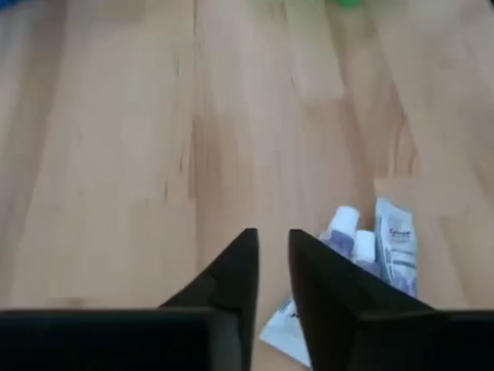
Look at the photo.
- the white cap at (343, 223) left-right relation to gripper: right
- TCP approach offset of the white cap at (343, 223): 0.102 m
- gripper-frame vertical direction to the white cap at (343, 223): down
